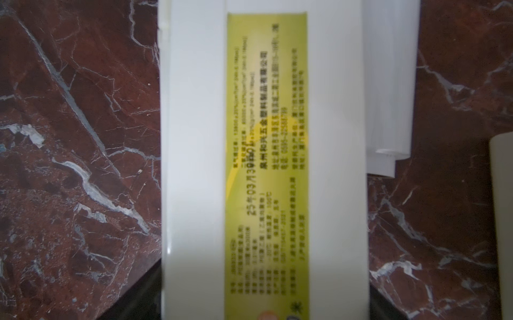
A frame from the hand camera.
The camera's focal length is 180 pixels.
Before approaching the dispenser located at (194, 139), the arm must first move 2.1cm left and 6.5cm up.
The gripper, to aim squarely at the yellow-green label located at (266, 166), must move in the image up.
Lining my fingers up with the yellow-green label located at (266, 166) takes a sideways move of 0.5cm right.
